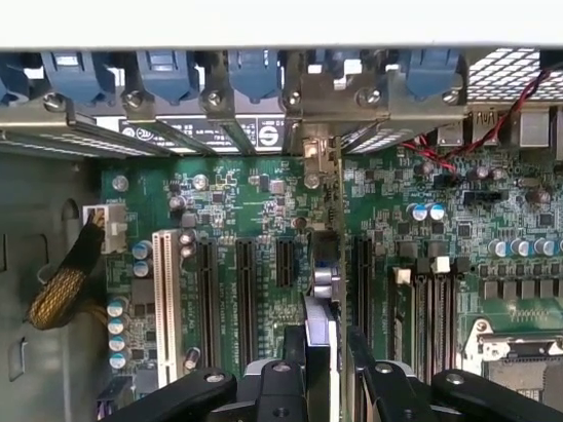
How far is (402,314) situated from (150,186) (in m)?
0.150

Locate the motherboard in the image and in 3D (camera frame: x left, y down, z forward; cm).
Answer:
(273, 209), at (0.4, -0.1, 21.4)

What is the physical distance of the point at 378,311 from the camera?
21.7 cm

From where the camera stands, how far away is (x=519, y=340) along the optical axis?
0.698 ft

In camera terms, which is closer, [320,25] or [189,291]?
[320,25]

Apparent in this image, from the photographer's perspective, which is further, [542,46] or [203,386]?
[203,386]

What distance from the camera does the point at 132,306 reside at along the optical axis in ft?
0.704

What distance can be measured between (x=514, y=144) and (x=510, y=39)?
149 millimetres

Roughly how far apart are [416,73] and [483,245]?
156 mm

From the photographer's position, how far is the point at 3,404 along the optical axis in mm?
147

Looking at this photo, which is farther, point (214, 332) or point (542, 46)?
point (214, 332)

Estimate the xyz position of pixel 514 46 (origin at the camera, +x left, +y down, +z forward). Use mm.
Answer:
(-38, -27, 64)

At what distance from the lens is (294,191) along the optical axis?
21.4 centimetres

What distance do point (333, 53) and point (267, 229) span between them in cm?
12.8

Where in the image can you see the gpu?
[322, 303]

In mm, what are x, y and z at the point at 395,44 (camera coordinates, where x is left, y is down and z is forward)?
(-18, -26, 63)

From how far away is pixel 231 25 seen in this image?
0.202 ft

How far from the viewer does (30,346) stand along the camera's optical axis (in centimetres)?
16.3

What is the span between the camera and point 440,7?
6.2 centimetres
